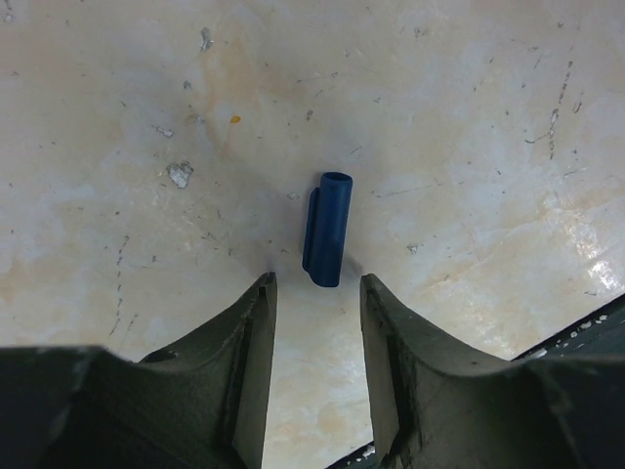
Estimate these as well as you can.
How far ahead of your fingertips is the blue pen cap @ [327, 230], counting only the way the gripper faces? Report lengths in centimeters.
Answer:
0.7
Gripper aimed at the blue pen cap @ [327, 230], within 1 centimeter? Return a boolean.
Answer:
false
